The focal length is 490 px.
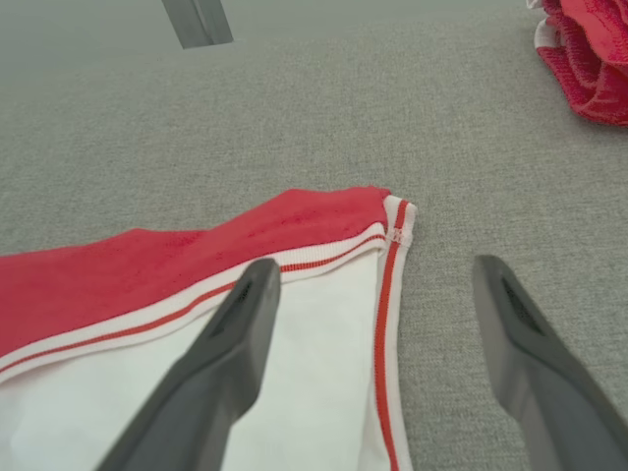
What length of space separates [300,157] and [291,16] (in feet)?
1.613

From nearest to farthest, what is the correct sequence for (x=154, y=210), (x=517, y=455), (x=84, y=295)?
(x=517, y=455) → (x=84, y=295) → (x=154, y=210)

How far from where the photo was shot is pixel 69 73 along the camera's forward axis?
0.395 metres

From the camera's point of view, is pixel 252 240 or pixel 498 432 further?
pixel 252 240

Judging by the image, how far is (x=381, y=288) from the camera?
17.9 cm

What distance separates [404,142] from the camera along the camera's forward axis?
0.247m

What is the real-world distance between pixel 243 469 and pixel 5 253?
0.173 meters

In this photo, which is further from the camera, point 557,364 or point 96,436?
point 96,436

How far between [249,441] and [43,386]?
0.251 feet

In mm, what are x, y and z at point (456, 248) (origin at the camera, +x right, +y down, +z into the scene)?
(58, 5, 196)

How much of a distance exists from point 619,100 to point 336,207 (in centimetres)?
13.9

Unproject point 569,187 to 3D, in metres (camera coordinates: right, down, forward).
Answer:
(0.113, -0.021, 0.206)

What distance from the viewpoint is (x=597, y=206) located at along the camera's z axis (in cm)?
19.6

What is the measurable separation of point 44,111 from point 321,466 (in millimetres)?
321

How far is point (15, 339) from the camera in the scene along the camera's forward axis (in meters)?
0.201

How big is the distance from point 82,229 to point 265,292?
181mm

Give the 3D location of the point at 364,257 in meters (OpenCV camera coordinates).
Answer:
(0.019, 0.008, 0.185)

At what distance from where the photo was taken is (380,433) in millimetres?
150

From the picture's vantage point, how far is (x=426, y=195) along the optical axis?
21.8 cm

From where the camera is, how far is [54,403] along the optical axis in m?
0.168

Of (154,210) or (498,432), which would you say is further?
(154,210)

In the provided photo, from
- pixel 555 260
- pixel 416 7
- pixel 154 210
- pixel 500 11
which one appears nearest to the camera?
pixel 555 260

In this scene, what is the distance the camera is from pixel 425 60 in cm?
30.6
